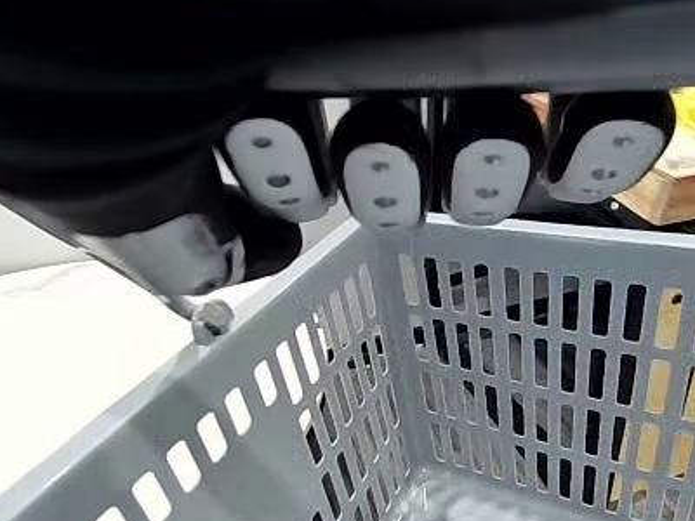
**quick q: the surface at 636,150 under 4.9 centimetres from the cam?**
no

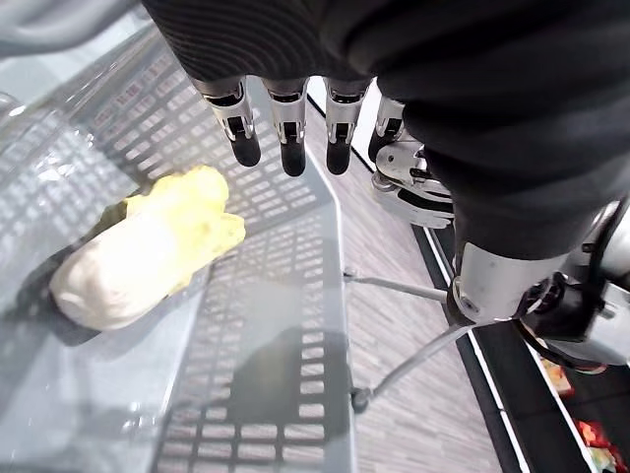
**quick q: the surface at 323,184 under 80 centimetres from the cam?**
yes

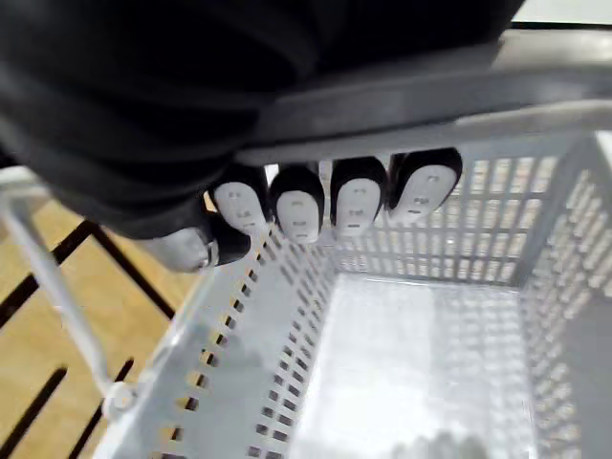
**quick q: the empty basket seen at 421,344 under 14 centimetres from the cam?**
no

